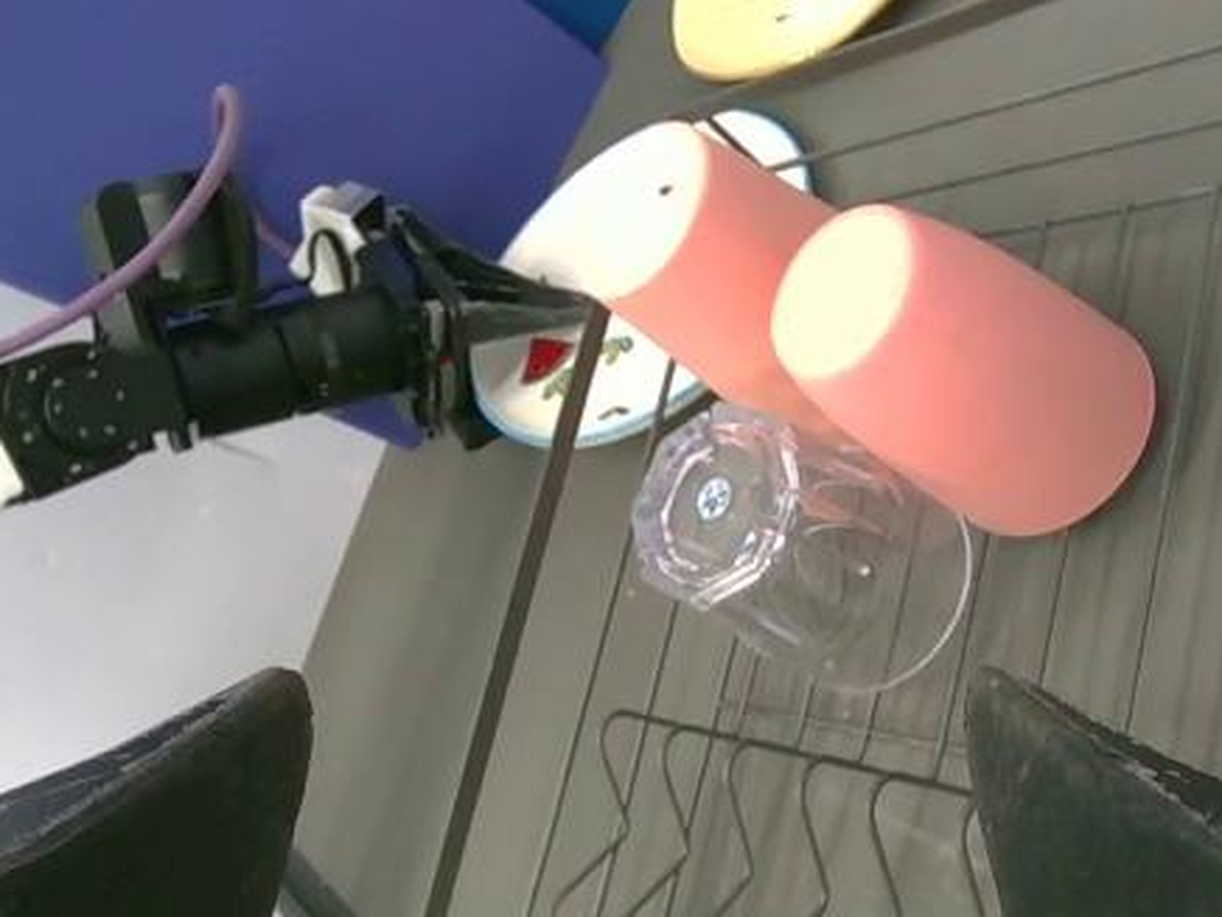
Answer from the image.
The photo shows the white plate at pixel [517, 396], relative to the rack at pixel [766, 831], on the left.
The move from the rack at pixel [766, 831] to the pink cup at pixel [934, 346] in camera left/right, up/down and forward/back is 0.03 m to the right, 0.16 m up and 0.14 m back.
the pink cup is the destination; in depth from the camera, the white plate at pixel [517, 396] goes closer
